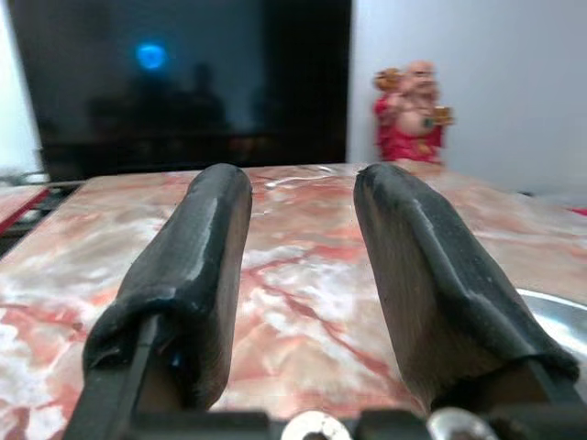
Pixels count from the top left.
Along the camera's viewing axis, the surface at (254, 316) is 32.8 cm out.
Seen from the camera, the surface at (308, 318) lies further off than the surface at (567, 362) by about 26.3 cm.
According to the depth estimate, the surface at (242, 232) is 8.0 cm from the camera.
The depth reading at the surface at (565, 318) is 28.1 cm.
